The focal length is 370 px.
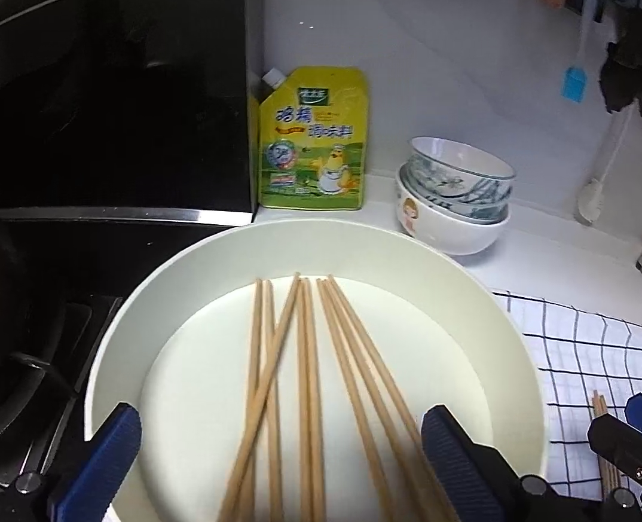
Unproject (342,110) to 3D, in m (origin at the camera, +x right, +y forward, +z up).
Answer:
(0.028, 0.403, 0.175)

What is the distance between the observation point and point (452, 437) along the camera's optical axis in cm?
8.9

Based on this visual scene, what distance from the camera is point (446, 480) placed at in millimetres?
87

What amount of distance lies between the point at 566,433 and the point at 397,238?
0.799 ft

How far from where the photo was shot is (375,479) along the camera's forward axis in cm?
20.3

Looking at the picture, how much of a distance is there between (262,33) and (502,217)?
0.320 metres

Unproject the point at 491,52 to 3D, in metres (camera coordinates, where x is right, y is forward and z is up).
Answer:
(0.201, 0.343, 0.246)

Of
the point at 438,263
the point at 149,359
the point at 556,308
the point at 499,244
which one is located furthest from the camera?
the point at 499,244

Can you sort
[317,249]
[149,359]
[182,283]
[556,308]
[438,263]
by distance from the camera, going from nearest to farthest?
[149,359], [182,283], [438,263], [317,249], [556,308]

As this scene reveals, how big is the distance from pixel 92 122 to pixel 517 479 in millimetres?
460

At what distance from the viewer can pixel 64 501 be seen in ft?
0.165

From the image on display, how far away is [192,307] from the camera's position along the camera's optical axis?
0.921 ft

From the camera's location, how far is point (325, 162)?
424 mm

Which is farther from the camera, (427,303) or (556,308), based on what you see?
(556,308)

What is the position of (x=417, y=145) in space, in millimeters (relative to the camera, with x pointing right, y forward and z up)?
(105, 373, 125)

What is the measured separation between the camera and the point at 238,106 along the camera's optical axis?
1.104 ft

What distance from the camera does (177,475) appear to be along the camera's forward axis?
189 mm

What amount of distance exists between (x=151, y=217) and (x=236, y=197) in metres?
0.114

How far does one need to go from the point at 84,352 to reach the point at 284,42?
0.381m

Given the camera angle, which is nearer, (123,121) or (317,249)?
(317,249)

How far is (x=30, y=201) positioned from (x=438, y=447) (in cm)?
57.4

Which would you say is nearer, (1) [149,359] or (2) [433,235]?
(1) [149,359]

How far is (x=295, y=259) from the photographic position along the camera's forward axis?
0.315 m
